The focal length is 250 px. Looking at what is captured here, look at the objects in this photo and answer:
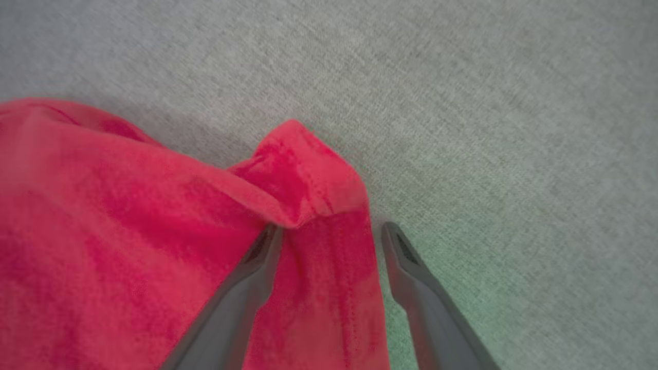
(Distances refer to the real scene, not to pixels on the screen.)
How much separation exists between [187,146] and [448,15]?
12.2 cm

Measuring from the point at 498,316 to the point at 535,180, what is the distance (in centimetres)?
5.9

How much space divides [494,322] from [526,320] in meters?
0.014

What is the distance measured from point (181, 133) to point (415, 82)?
99 millimetres

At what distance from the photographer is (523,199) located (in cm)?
10.4

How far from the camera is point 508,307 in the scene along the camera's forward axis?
0.105 m

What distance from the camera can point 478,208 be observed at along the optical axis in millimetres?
104

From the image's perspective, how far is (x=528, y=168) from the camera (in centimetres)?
10.4

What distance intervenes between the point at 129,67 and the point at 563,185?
0.627ft

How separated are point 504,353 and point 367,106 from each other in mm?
120

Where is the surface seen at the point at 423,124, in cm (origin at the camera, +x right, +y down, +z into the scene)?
(3.9, -2.4, 10.4)

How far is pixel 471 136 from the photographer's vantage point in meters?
0.104

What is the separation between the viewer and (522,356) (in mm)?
105

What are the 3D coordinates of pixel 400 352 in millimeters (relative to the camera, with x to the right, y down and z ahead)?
(30, 70, 104)

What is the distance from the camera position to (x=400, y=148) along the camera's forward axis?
4.08 inches

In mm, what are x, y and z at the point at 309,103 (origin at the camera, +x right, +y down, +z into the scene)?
(-8, -33, 104)

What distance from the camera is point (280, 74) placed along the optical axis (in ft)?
0.342

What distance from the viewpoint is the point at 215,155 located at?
0.104 m
